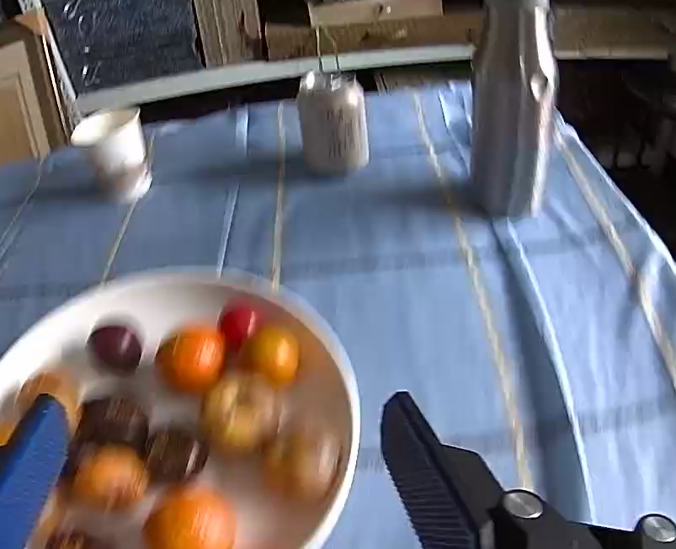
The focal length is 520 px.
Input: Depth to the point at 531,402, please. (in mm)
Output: 310mm
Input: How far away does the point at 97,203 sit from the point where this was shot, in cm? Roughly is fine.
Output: 51cm
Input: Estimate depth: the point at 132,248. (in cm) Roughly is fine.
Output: 45cm
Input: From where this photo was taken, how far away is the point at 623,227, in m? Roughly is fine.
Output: 0.40m
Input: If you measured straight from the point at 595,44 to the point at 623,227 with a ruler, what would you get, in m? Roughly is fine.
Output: 1.08m
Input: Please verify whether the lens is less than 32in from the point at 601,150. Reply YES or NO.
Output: NO
